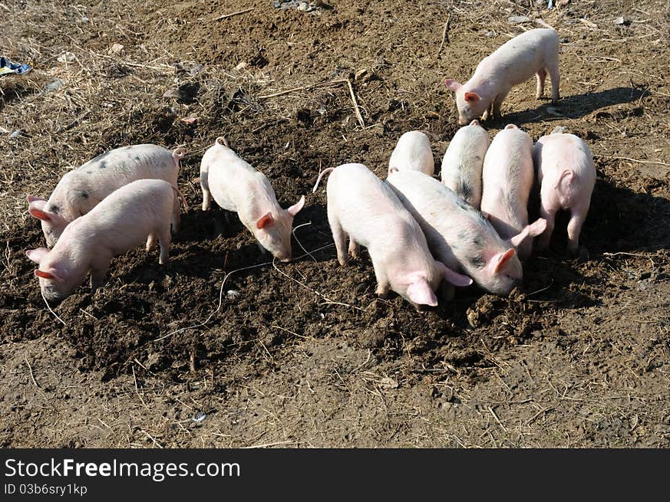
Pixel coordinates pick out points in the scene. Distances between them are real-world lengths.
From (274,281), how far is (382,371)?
1.32m

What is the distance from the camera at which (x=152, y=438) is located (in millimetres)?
4475

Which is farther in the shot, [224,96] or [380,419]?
[224,96]

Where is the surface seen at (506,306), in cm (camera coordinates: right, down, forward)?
(126, 41, 517)

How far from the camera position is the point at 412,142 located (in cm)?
655

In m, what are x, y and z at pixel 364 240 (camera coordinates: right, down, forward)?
(0.22, -0.08, 5.41)

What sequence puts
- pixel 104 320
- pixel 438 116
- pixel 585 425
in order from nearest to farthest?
pixel 585 425 → pixel 104 320 → pixel 438 116

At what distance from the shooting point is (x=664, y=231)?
5864 mm

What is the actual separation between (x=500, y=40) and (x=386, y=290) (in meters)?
5.49

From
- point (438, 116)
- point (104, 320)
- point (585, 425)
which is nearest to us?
point (585, 425)

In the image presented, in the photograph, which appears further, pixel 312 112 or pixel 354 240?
pixel 312 112

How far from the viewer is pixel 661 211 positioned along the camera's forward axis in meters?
6.07

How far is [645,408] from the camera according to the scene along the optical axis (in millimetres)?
4378

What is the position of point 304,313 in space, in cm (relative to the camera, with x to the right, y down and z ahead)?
(-23, 48, 537)

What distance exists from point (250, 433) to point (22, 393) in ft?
5.70

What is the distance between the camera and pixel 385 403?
459 centimetres

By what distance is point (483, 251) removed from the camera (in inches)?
204

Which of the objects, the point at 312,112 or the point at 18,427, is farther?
the point at 312,112

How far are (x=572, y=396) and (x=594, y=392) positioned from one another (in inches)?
5.9

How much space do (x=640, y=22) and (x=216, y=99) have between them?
19.1 ft

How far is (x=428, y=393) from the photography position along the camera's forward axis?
4.63 meters

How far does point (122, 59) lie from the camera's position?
31.0 feet

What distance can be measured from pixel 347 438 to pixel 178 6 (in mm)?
8710
